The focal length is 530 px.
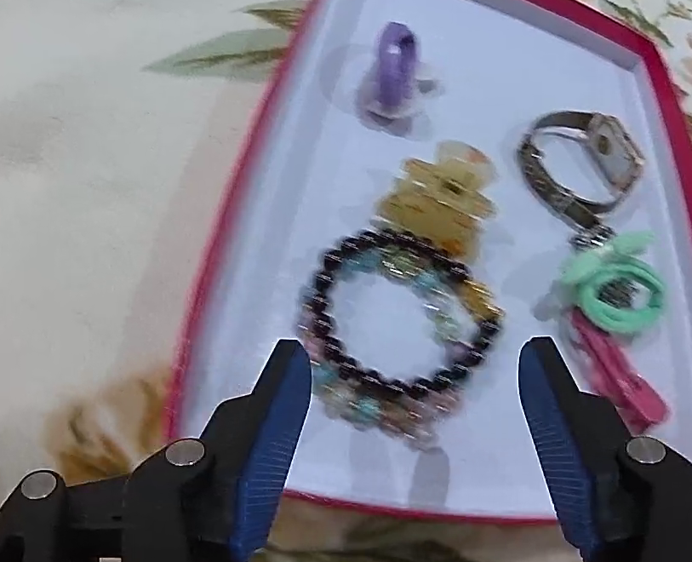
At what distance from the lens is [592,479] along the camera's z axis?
0.236 ft

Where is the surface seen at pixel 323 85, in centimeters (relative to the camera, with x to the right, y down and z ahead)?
(-1.1, -8.6, 22.1)

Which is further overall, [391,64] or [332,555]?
[391,64]

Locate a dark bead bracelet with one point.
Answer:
(406, 325)

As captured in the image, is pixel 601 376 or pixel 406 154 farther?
pixel 406 154

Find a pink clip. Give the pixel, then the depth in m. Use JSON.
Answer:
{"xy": [626, 385], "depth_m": 0.177}

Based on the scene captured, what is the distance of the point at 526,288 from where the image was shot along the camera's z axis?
0.20 metres

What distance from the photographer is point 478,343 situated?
17.6 cm

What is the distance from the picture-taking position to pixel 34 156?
7.86 inches

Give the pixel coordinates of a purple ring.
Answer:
(394,65)

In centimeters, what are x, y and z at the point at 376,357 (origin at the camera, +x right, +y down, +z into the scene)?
(1.0, 2.6, 17.4)

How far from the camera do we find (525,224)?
21.3cm

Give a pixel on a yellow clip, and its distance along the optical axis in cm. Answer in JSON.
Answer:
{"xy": [436, 196], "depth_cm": 18.1}

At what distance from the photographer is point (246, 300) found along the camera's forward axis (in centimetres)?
17.3

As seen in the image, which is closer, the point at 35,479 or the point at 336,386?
the point at 35,479

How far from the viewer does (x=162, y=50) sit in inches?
8.77

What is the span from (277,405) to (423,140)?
15.6 centimetres

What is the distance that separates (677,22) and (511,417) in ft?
1.18

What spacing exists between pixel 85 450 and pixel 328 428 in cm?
8.0

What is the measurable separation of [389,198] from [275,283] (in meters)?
0.05

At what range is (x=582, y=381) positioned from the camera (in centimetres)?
18.6

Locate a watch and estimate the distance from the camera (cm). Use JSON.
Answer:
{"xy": [586, 163], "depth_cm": 23.9}
